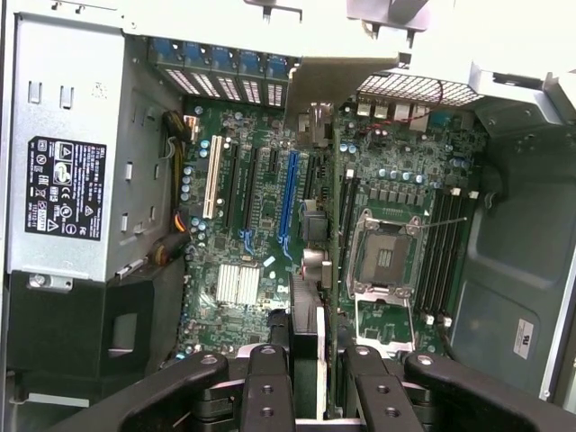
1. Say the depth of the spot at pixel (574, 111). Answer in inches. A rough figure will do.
9in
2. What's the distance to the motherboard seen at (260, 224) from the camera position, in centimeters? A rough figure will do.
39cm
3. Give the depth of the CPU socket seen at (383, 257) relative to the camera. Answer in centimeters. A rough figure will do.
39cm
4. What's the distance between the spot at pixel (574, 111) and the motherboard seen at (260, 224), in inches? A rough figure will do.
11in
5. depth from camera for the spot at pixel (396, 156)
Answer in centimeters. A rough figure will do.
38cm
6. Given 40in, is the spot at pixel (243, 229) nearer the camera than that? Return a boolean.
True
